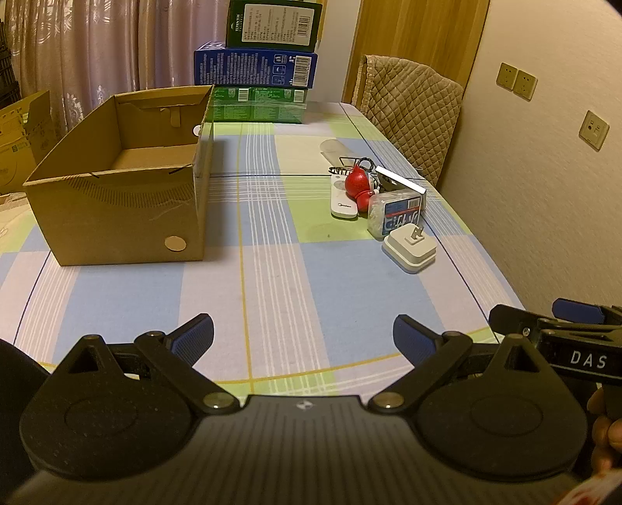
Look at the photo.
| the red figurine seen at <357, 181>–the quilted cover seen at <413, 104> distance (millimeters) | 642 |
| approx. length of the red figurine (millimeters) | 67 |
| true width of the red figurine (millimeters) | 38 |
| distance from camera to the white remote (millimeters) | 435 |
